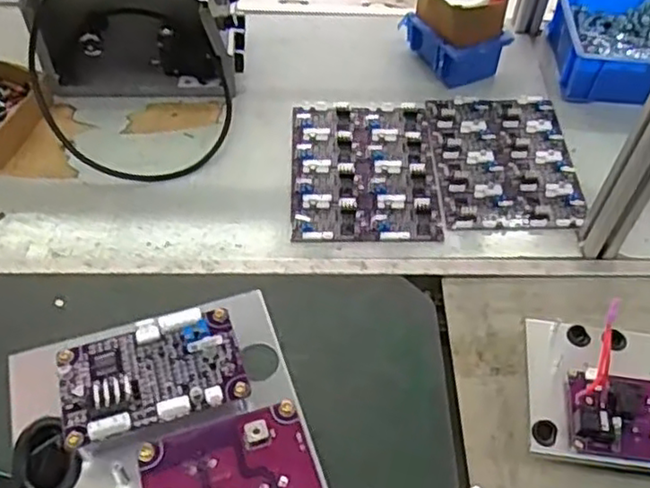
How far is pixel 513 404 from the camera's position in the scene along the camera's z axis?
2.289ft

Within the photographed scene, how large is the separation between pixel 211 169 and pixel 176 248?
133 millimetres

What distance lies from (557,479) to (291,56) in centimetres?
69.9

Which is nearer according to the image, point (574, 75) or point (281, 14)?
point (574, 75)

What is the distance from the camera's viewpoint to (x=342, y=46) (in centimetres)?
106.9

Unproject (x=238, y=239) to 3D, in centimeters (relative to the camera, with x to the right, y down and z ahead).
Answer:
(-10.4, -0.6, 82.0)

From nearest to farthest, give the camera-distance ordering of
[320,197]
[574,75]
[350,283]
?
1. [350,283]
2. [320,197]
3. [574,75]

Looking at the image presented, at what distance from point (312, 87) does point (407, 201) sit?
0.839ft

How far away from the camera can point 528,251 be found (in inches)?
32.51

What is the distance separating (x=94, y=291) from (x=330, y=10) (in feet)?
2.149

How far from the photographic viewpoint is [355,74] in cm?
102.4

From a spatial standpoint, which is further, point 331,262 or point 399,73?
point 399,73

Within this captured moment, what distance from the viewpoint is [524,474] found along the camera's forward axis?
25.80 inches

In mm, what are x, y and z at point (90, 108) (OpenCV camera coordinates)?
(-326, -189, 962)

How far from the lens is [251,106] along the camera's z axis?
0.951 metres

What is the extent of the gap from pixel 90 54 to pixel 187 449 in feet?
2.382

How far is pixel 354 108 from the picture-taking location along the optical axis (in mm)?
960

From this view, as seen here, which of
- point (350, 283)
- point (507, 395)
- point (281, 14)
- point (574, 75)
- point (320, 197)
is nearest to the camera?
point (507, 395)

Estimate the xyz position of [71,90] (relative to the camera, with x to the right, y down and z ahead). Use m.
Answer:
(-0.351, -0.213, 0.958)

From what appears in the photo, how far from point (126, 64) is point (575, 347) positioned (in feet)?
2.292

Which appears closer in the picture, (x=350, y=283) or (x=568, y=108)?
(x=350, y=283)

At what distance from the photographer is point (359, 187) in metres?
0.868

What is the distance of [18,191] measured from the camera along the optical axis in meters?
0.857
